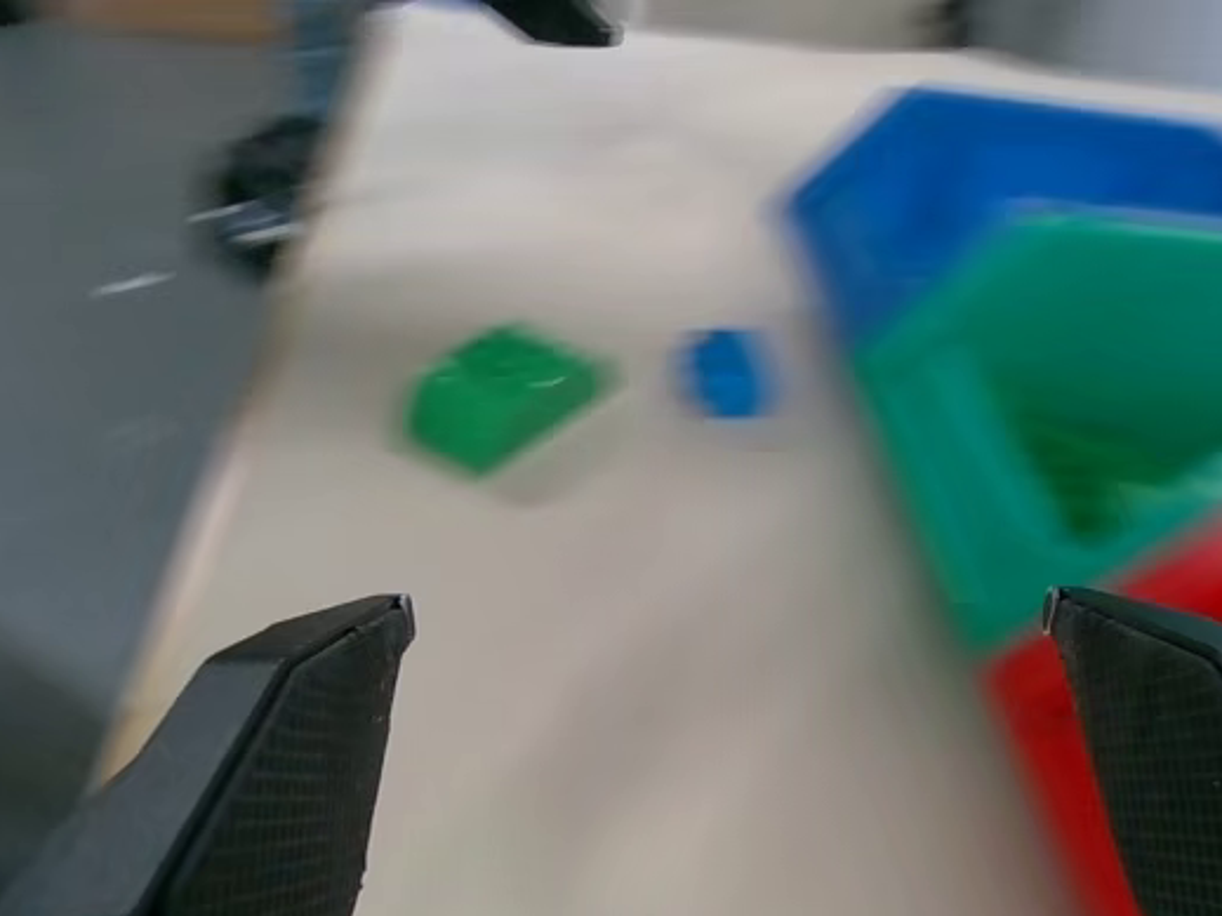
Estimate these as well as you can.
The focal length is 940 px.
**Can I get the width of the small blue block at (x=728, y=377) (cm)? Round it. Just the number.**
3

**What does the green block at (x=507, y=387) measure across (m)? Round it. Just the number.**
0.04

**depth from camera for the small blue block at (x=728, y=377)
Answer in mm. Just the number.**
296

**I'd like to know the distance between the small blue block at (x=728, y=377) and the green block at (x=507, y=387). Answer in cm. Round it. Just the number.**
7

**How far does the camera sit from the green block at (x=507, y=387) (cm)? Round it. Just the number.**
26

